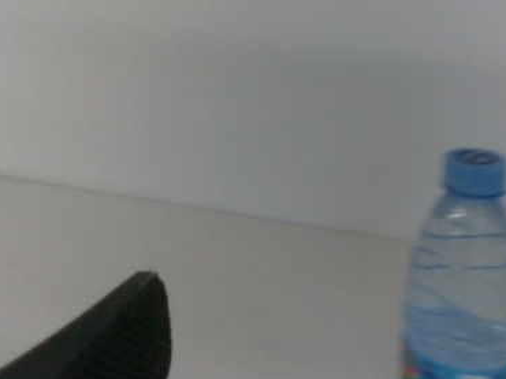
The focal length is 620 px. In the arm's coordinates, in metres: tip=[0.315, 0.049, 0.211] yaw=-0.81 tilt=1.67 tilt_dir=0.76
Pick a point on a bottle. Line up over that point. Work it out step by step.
Bottle: at (465, 305)
Going straight down, the gripper lands: below the image
Gap right in the image ≈ 0.065 m
Gap up in the image ≈ 0.185 m
Image right, in the arm's axes = (cos(yaw), sin(yaw)) = (cos(-0.81), sin(-0.81)) = (0.689, -0.724)
Image up, in the arm's axes = (-sin(yaw), cos(yaw)) = (0.724, 0.689)
Move = gap right × image right + gap up × image up = 0.065 × (0.689, -0.724) + 0.185 × (0.724, 0.689) = (0.179, 0.080) m
Target = tip + move = (0.315, 0.049) + (0.179, 0.080) = (0.494, 0.129) m
Length of the move = √(0.179² + 0.080²) = 0.196 m
Lined up before the move (within 0.02 m)? 0.196 ≥ 0.02, so no
